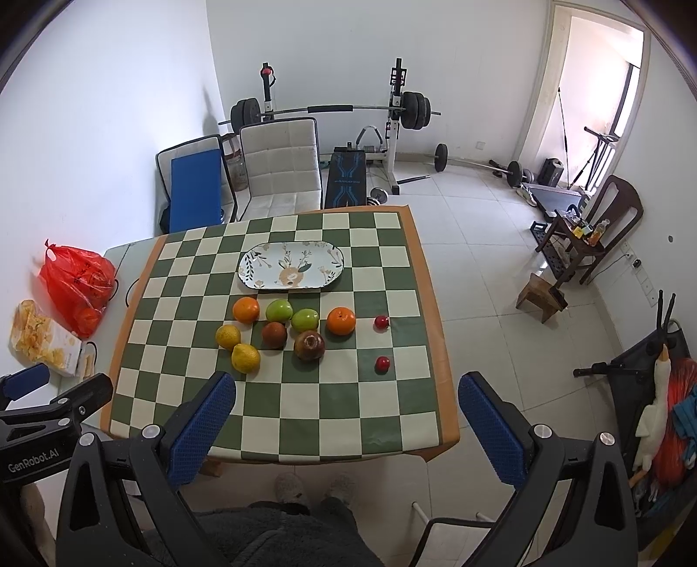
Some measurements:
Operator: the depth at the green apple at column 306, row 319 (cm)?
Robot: ~57 cm
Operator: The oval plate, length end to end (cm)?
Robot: ~28 cm
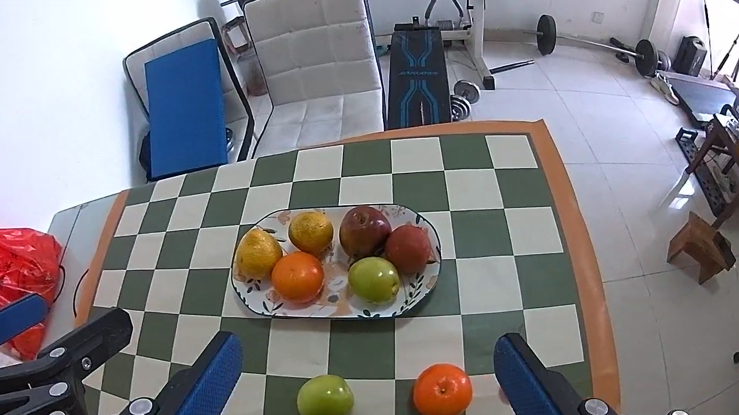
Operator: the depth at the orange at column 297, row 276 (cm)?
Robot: ~39 cm
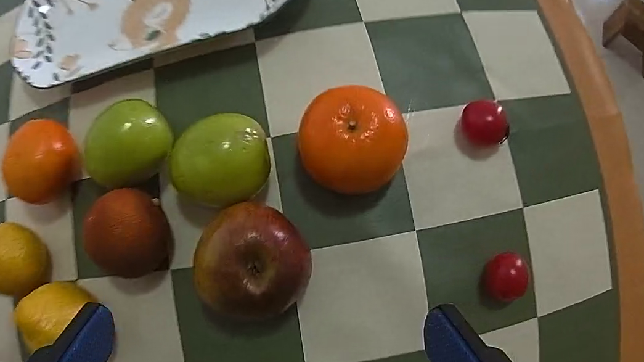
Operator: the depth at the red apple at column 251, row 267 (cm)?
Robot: ~18 cm
